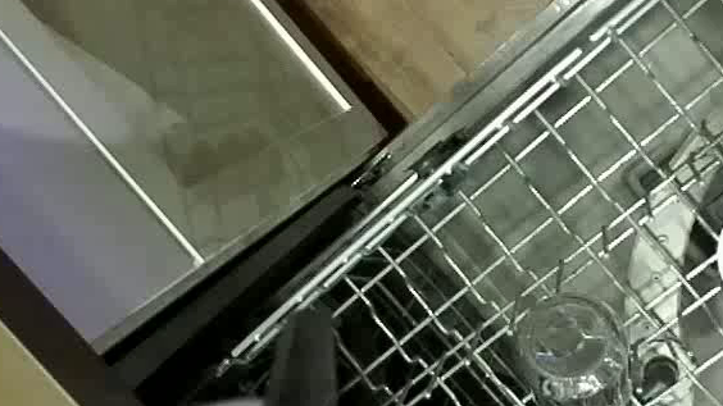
1. Range to the point at (562, 190)?
74.4 cm
2. Range to the point at (444, 290)?
77.7 cm
3. Is it the point at (560, 352) or the point at (591, 278) that's closer to the camera?
the point at (560, 352)
